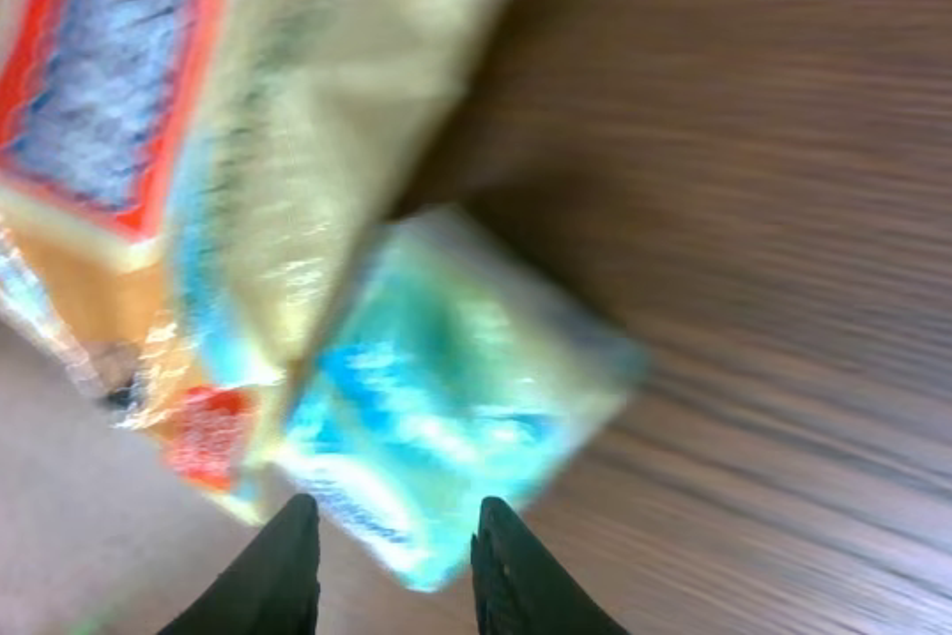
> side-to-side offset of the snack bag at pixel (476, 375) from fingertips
1.6 cm to the right
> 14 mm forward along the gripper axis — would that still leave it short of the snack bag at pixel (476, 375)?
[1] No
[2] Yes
2
